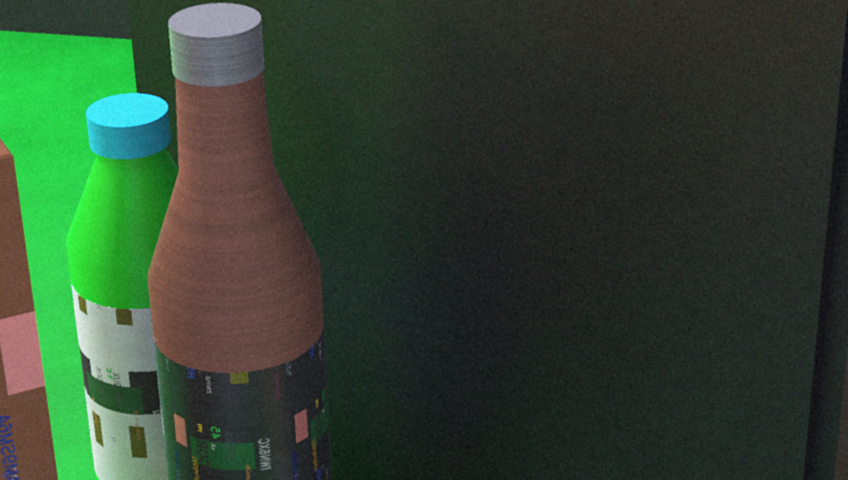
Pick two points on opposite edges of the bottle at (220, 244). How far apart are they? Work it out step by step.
Actual size ≈ 5.2 cm
Edge pixels: (156, 248), (309, 239)
Apparent size = √((309 - 156)² + (248 - 239)²) = 153 px
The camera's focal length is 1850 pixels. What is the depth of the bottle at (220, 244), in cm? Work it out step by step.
Depth = focal length · actual size / apparent size = 1850 · 5.2 / 153 = 62.9 cm
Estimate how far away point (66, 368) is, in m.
0.850
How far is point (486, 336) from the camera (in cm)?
63.9
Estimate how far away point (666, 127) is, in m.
0.528
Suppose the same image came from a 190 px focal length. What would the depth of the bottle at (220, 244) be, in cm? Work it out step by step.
Depth = focal length · actual size / apparent size = 190 · 5.2 / 153 = 6.5 cm
